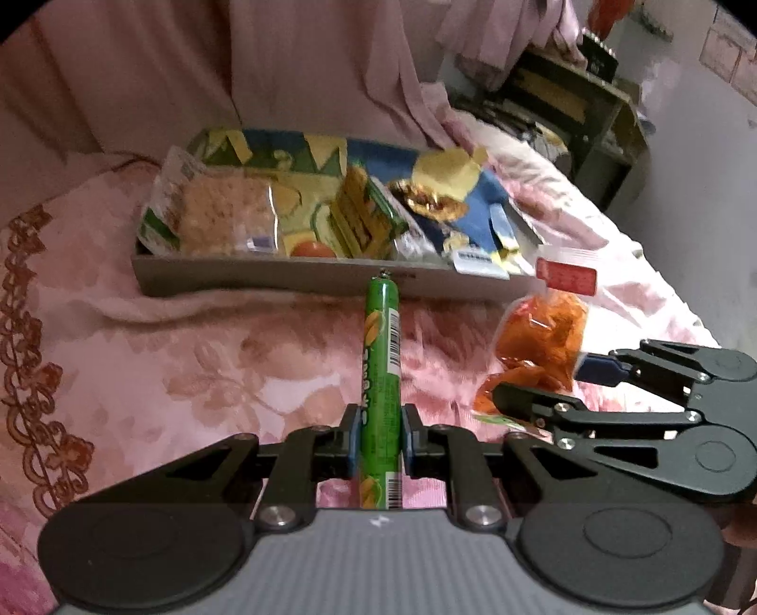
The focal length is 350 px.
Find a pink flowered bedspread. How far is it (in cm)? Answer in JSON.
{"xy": [189, 369], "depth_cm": 18.5}
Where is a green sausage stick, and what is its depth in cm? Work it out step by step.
Pixel: (381, 360)
Opposite edges: (362, 390), (400, 390)
Apparent span = 400 - 362 = 38 px
Physical span ≈ 1.6 cm
Distance = focal length × physical span / apparent span = 350 × 1.6 / 38 = 14.7 cm
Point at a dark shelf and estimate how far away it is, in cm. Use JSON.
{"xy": [568, 109], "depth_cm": 67.4}
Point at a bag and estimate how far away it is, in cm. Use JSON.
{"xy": [540, 341], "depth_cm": 18.4}
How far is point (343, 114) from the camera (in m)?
0.48
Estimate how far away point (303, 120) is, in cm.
47.3
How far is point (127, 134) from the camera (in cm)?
29.6
